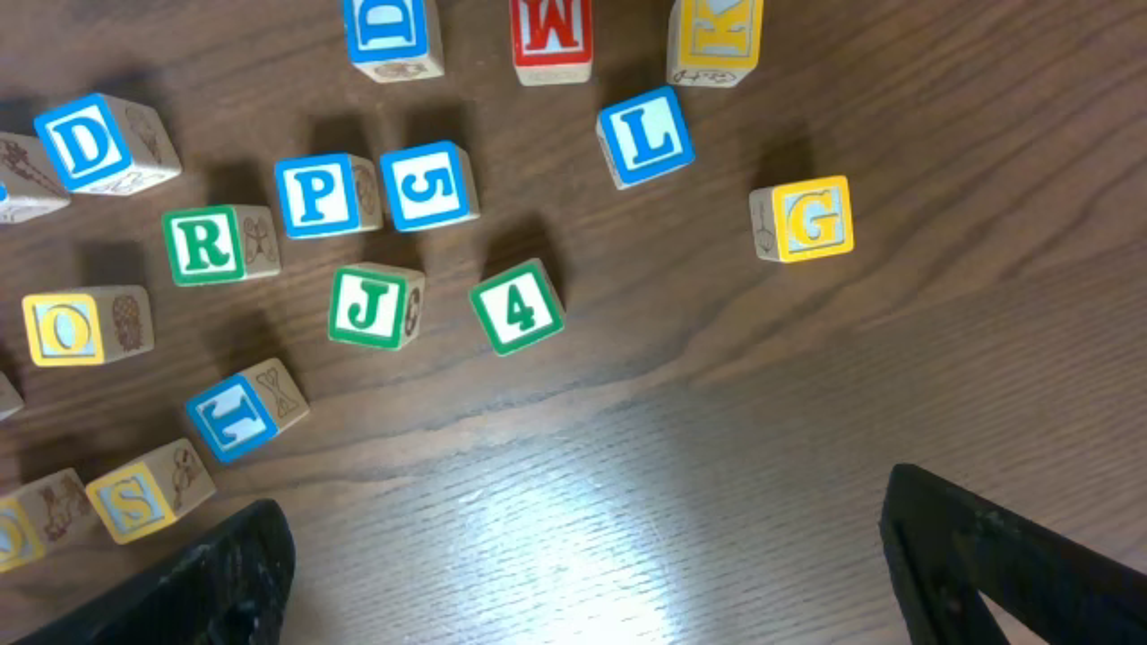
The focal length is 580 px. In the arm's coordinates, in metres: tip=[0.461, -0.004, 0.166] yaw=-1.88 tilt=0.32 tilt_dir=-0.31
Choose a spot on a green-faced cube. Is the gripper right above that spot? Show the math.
Green-faced cube: pixel (515, 301)
Spot straight below the gripper: (570, 355)
Gap right in the picture ≈ -0.022 m
Gap up in the picture ≈ 0.027 m
Picture right, in the arm's axes = (cos(yaw), sin(yaw)) = (cos(-1.88), sin(-1.88)) = (-0.304, -0.953)
Picture up, in the arm's axes = (-sin(yaw), cos(yaw)) = (0.953, -0.304)
Move = gap right × picture right + gap up × picture up = -0.022 × (-0.304, -0.953) + 0.027 × (0.953, -0.304) = (0.032, 0.013) m
New position = tip + move = (0.461, -0.004) + (0.032, 0.013) = (0.493, 0.009) m
Length of the move = √(0.032² + 0.013²) = 0.035 m
Lined up (within 0.02 m)? 0.035 ≥ 0.02, so no
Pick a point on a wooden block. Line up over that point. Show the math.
Wooden block: pixel (90, 323)
Spot straight below the gripper: (570, 355)
Gap right in the picture ≈ -0.197 m
Gap up in the picture ≈ 0.018 m
Picture right, in the arm's axes = (cos(yaw), sin(yaw)) = (cos(-1.88), sin(-1.88)) = (-0.304, -0.953)
Picture up, in the arm's axes = (-sin(yaw), cos(yaw)) = (0.953, -0.304)
Move = gap right × picture right + gap up × picture up = -0.197 × (-0.304, -0.953) + 0.018 × (0.953, -0.304) = (0.077, 0.182) m
New position = tip + move = (0.461, -0.004) + (0.077, 0.182) = (0.538, 0.178) m
Length of the move = √(0.077² + 0.182²) = 0.198 m
Lined up to begin with (within 0.02 m)? 0.198 ≥ 0.02, so no
